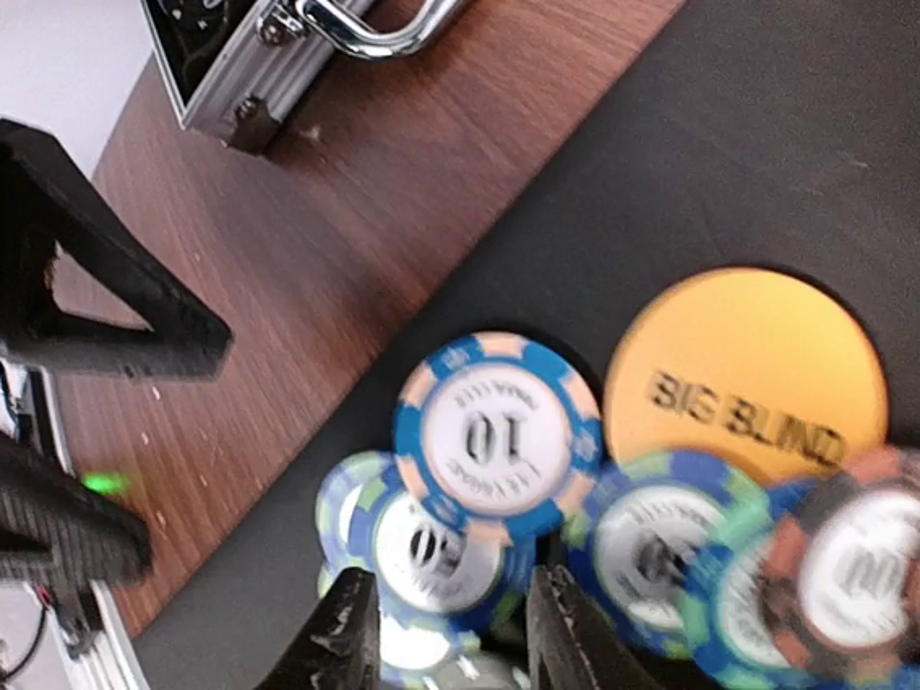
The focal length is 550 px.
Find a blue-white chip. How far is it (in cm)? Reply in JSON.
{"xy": [495, 422], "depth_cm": 10.2}
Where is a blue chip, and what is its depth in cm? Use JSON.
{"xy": [651, 512], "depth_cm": 8.4}
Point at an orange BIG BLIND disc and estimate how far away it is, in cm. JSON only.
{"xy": [745, 366], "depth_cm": 8.1}
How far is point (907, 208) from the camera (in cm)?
6.8
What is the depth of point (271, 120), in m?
0.17
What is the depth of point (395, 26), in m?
0.15
